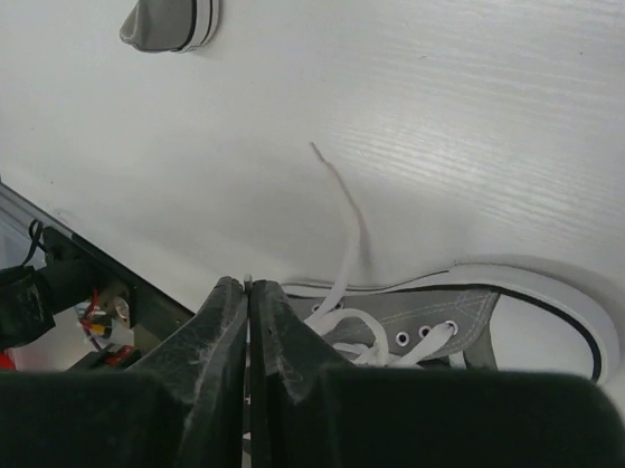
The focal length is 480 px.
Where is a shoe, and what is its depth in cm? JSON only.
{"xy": [171, 24], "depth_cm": 36.0}
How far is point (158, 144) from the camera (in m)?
0.477
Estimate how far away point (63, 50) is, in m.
0.535
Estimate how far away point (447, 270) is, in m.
0.314
